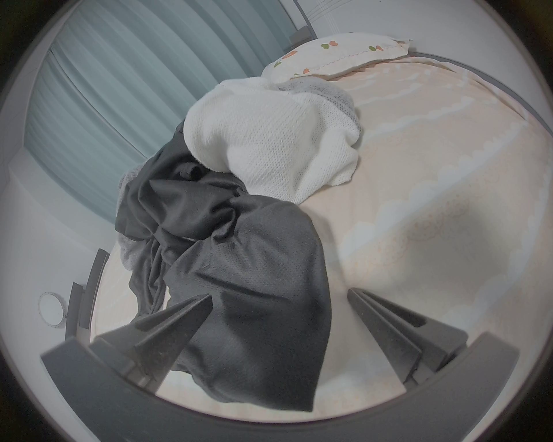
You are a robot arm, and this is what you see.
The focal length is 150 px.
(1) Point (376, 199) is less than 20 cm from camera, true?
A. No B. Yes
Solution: B
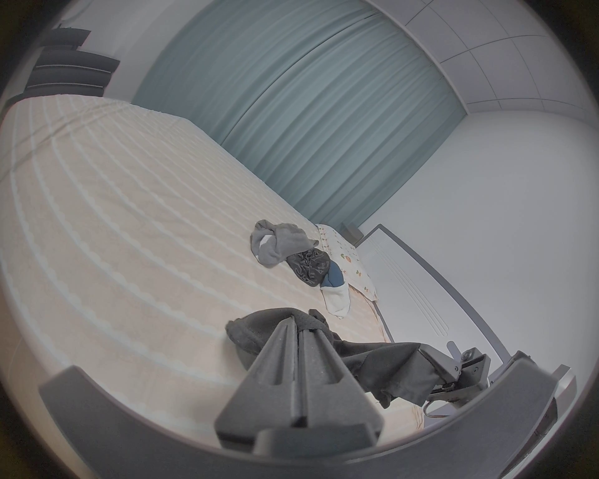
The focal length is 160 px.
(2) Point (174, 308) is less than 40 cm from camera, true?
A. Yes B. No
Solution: A
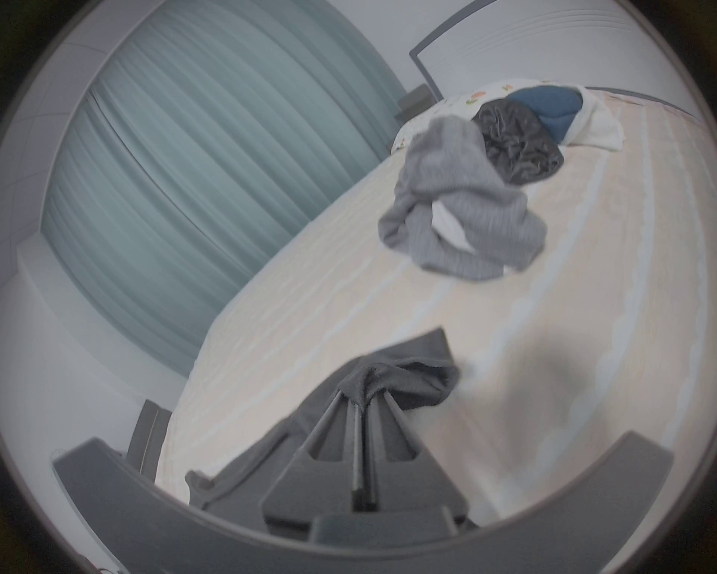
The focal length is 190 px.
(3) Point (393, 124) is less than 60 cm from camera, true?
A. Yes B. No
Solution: B
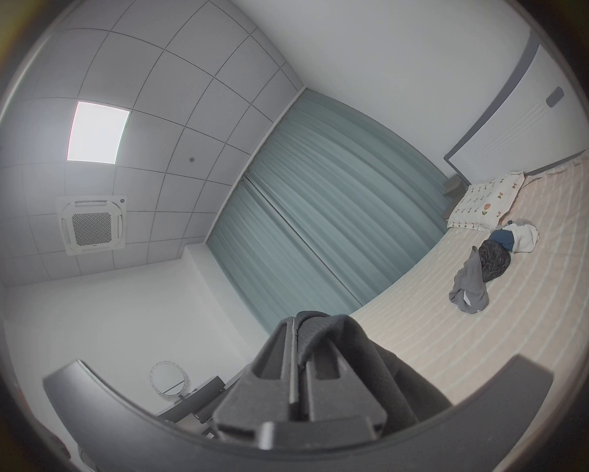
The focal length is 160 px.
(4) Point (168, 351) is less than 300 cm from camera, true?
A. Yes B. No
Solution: A
